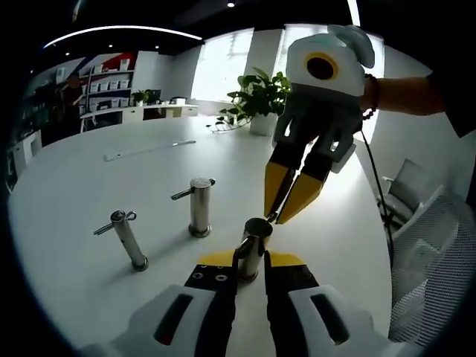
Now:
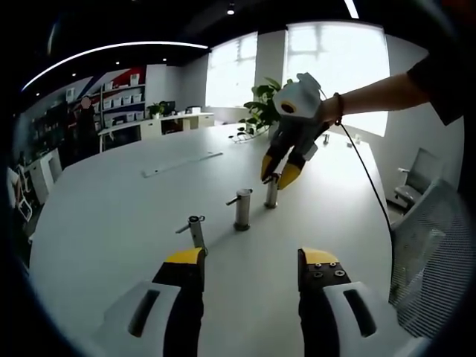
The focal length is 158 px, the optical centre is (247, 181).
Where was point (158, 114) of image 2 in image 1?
[142, 102]
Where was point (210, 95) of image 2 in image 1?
[197, 87]
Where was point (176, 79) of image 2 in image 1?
[165, 69]
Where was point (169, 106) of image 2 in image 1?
[155, 95]
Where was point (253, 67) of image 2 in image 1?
[244, 62]
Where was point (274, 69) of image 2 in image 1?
[265, 65]
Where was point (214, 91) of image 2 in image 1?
[201, 84]
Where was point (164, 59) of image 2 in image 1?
[157, 47]
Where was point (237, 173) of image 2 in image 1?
[207, 163]
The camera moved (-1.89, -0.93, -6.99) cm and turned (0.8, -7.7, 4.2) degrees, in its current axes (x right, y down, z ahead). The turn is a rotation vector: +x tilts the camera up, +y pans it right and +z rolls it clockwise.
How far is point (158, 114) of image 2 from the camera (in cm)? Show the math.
Same point in image 1: (142, 102)
Lens distortion: too large to triangulate
Depth ≈ 276.7 cm
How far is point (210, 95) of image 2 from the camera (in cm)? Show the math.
Same point in image 1: (197, 87)
Lens distortion: too large to triangulate
Depth ≈ 397.5 cm
